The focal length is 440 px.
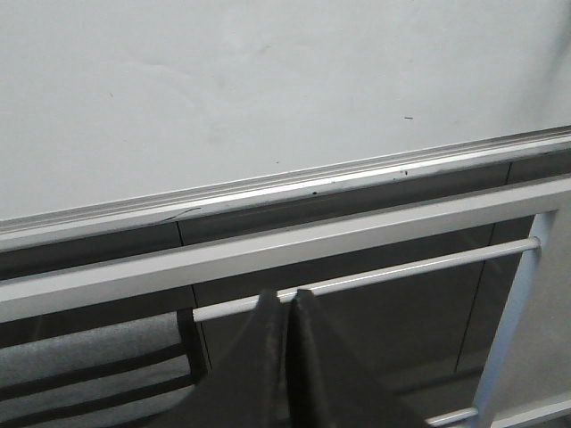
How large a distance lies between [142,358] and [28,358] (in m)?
0.08

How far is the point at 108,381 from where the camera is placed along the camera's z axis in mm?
339

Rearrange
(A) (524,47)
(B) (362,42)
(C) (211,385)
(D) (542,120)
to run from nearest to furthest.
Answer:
(C) (211,385)
(B) (362,42)
(A) (524,47)
(D) (542,120)

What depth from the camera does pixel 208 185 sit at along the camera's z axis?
271mm

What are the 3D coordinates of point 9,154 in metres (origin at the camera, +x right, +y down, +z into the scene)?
(-0.146, -0.022, 0.234)

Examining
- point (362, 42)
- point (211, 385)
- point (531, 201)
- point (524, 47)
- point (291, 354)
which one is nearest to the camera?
point (211, 385)

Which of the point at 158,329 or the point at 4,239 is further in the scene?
the point at 158,329

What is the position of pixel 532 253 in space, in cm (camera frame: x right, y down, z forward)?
(21.3, 5.0, 38.5)

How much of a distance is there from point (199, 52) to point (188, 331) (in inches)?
8.24

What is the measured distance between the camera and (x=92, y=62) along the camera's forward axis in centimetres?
21.8

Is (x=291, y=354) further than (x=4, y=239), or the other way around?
(x=4, y=239)

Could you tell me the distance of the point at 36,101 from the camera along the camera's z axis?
0.22 metres

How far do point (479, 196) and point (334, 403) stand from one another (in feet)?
1.00

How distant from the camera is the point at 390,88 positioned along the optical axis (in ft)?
0.86

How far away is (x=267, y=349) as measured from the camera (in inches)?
3.26

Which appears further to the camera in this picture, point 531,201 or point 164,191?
point 531,201

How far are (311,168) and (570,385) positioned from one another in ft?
1.75

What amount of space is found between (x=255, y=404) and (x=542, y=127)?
310 millimetres

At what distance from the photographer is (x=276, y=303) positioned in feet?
0.33

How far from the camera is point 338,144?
10.85 inches

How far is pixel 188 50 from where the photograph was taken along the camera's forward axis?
22.5 cm

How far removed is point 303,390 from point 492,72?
25.6 cm

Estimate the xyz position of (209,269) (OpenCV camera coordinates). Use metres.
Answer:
(-0.053, 0.051, 0.303)
